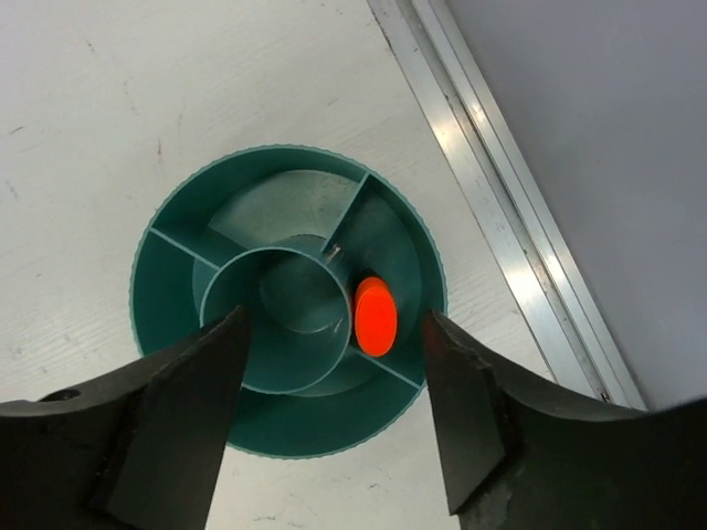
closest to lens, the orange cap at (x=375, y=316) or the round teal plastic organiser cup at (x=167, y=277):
The orange cap
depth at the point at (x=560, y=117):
0.25 m
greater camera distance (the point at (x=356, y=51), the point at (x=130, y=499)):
The point at (x=356, y=51)
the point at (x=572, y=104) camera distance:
0.23 m
